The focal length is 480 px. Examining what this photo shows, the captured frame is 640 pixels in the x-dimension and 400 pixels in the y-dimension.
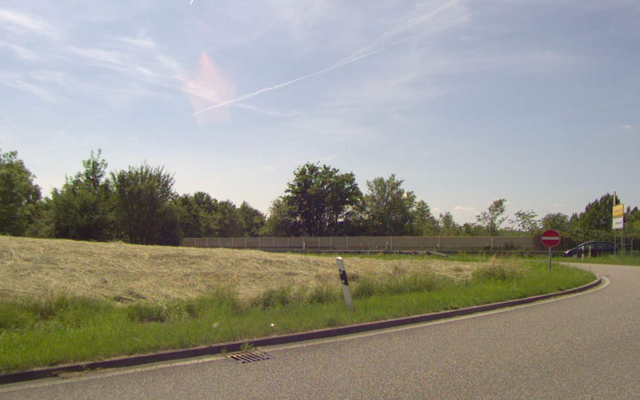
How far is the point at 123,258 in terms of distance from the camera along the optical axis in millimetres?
11349

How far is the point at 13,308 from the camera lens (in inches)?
268

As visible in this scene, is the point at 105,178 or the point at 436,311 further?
the point at 105,178

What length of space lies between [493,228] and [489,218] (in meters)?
1.16

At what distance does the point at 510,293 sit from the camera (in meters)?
10.9

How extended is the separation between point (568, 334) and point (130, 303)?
7.14 meters

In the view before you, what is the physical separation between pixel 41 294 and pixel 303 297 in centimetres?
482

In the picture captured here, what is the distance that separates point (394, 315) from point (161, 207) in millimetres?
38102

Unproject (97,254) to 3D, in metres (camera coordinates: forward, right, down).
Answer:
(11.39, -5.58, 1.29)

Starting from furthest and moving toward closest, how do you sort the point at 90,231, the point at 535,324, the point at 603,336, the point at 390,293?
the point at 90,231
the point at 390,293
the point at 535,324
the point at 603,336

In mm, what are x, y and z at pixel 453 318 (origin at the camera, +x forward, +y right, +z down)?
(8323, 2243, 1941)

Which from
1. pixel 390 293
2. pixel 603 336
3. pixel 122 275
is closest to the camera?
pixel 603 336

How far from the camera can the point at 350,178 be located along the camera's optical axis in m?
59.6

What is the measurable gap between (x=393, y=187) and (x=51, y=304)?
56316 millimetres

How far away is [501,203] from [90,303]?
54.2m

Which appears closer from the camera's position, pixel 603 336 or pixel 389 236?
pixel 603 336

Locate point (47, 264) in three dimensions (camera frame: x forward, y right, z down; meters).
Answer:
(9.83, -5.97, 1.34)

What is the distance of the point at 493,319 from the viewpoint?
8344mm

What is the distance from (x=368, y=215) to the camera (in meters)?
58.7

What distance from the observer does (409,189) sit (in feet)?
217

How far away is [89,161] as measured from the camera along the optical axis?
38.4 meters

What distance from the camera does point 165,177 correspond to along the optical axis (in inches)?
1617

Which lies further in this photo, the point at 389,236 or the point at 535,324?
the point at 389,236
